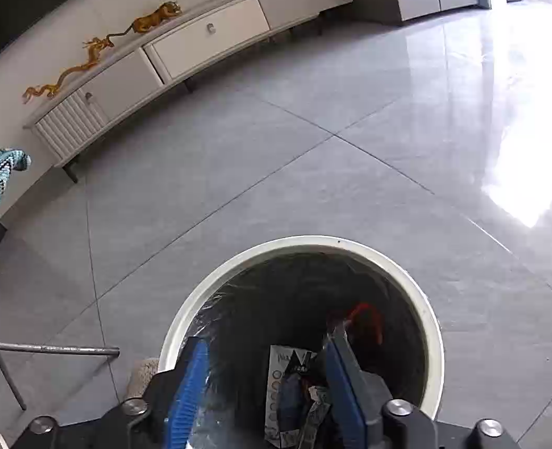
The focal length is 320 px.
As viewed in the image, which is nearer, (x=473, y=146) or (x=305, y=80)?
(x=473, y=146)

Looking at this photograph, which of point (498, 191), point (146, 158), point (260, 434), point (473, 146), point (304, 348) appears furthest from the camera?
point (146, 158)

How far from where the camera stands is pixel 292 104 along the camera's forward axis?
106.1 cm

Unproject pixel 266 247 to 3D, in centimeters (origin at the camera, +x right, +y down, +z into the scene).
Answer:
(-1.0, 2.2, 31.4)

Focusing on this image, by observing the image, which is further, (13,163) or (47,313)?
(47,313)

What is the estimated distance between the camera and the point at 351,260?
0.28m

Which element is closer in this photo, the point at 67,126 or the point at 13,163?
the point at 13,163

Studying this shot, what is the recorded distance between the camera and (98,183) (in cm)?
119.0

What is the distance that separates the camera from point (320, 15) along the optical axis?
166.8 centimetres

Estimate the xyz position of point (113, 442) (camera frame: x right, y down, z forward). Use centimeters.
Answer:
(-3.8, 5.0, 5.5)

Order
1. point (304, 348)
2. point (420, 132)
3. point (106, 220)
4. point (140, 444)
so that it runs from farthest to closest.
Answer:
point (106, 220), point (420, 132), point (304, 348), point (140, 444)

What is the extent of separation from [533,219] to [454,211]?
0.18 meters

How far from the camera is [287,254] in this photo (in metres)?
0.31

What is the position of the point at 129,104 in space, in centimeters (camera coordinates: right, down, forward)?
(-65.4, -56.3, 128.8)

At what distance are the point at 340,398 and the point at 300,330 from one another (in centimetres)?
29.7

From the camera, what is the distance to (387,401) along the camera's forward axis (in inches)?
2.96

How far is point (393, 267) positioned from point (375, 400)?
0.19 meters

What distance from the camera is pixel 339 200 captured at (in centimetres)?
69.3

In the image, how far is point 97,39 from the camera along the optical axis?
120.3 cm

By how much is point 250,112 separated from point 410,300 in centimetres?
101.7

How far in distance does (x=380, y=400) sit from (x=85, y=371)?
0.76 metres

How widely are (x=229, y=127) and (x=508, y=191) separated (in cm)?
88.2

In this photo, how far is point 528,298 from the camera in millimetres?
415
